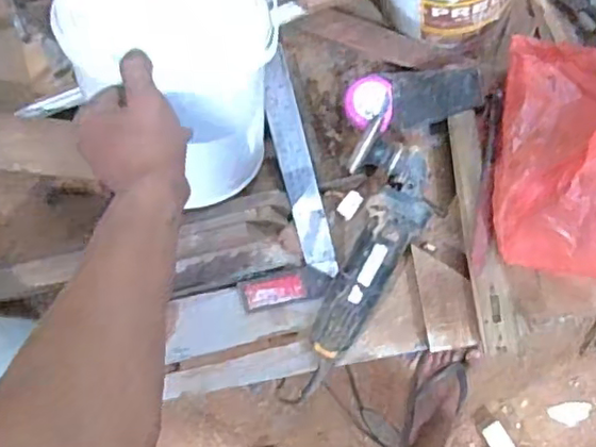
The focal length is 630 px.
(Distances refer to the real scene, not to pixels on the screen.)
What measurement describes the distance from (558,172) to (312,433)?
89.0 cm

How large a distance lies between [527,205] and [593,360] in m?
0.782

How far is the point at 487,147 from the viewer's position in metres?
0.719

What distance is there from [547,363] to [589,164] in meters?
0.801

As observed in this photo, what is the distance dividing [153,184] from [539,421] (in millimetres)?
1072

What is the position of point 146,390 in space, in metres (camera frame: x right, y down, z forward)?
(-0.087, 0.100, 0.410)

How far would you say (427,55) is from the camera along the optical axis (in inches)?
31.45

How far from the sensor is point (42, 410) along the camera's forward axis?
1.194ft

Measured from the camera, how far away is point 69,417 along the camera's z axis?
0.368 metres

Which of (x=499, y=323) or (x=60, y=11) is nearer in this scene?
(x=60, y=11)

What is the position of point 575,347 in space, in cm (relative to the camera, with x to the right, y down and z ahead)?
(58.2, 26.2, 124.7)

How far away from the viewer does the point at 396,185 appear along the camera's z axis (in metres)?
0.731

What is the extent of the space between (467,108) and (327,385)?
739mm

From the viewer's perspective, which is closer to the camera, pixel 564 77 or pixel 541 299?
pixel 564 77

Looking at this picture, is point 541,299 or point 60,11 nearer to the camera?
point 60,11

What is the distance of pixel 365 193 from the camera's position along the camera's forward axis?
801mm

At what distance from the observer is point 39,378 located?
377mm

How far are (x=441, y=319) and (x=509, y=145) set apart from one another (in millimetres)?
227

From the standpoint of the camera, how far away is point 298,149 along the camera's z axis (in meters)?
0.771

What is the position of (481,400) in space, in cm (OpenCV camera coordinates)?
(37.3, 36.0, 124.0)

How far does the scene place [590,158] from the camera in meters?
0.574
